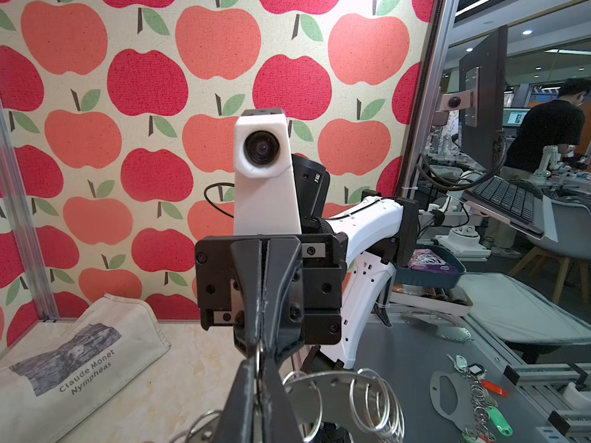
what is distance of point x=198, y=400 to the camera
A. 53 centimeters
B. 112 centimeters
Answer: A
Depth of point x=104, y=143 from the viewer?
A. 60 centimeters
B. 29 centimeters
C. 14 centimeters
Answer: A
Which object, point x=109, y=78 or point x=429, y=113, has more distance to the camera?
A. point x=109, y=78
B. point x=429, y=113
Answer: B
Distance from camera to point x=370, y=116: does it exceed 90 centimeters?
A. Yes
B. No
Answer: B
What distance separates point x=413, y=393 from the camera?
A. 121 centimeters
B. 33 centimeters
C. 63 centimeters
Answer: C
